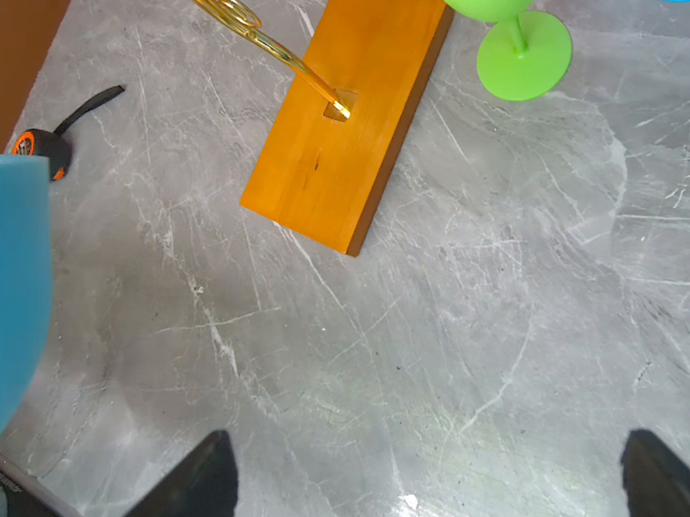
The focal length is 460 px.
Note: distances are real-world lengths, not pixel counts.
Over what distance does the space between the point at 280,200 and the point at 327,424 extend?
0.552ft

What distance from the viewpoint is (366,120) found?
371 millimetres

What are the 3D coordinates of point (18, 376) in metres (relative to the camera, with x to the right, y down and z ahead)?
(-0.107, 0.035, 0.186)

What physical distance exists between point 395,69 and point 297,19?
15.3 centimetres

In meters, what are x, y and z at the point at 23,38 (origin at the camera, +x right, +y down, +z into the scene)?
(-0.436, -0.291, 0.699)

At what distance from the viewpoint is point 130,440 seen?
469 millimetres

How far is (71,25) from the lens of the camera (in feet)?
2.168

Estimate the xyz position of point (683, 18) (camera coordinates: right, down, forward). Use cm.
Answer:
(23.8, -15.8, 27.3)

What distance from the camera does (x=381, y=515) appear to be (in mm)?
340

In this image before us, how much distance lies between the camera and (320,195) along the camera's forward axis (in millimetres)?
382

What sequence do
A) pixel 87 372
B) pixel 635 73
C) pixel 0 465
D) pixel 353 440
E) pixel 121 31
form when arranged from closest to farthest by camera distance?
pixel 635 73 → pixel 353 440 → pixel 87 372 → pixel 0 465 → pixel 121 31

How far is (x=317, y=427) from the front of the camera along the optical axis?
37.6 cm

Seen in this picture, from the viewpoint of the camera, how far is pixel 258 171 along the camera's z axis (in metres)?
0.420

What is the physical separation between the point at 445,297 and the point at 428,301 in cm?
1.4

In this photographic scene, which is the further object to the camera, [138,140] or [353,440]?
[138,140]

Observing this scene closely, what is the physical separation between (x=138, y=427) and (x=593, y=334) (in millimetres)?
388

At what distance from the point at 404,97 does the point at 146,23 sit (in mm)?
390

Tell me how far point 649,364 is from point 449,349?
0.421ft

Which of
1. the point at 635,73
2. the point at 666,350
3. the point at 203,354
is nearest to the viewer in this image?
the point at 666,350

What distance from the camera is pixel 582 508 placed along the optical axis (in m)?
0.275

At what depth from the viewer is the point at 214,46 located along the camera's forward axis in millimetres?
513

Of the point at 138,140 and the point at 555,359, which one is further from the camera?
the point at 138,140

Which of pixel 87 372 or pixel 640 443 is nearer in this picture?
pixel 640 443
